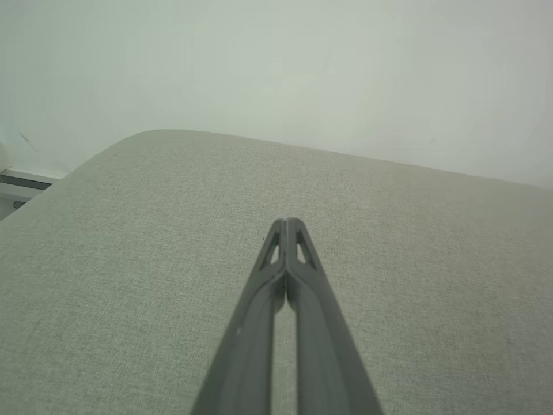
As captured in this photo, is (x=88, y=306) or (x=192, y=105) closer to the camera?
(x=88, y=306)

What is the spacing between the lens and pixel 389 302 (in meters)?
0.239

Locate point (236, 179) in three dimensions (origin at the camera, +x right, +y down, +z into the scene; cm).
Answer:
(-5.3, -3.7, 37.2)

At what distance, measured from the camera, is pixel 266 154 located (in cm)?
44.9

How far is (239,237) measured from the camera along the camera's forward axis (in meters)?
0.285

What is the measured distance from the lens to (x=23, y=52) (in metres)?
0.651

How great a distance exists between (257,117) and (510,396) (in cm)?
62.3

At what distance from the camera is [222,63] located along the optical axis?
0.606 m

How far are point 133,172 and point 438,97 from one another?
0.600 m

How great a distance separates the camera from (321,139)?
26.16 inches

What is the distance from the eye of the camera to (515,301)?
9.83 inches

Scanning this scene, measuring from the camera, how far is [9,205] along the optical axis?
78.4cm

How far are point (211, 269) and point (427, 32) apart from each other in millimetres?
591

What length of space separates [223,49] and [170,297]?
0.545 meters

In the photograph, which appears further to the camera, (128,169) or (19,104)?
(19,104)

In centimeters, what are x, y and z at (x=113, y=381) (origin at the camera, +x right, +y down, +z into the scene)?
(-10.7, 11.4, 17.6)

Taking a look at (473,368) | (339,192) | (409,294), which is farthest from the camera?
(339,192)

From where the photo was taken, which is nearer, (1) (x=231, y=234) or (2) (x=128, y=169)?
(1) (x=231, y=234)

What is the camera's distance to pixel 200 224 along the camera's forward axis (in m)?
0.295

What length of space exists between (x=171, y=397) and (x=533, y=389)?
266mm

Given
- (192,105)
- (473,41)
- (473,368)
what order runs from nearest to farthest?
(473,368) → (473,41) → (192,105)

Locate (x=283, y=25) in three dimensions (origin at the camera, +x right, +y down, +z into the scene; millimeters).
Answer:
(13, -358, 555)

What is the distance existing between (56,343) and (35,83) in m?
0.778
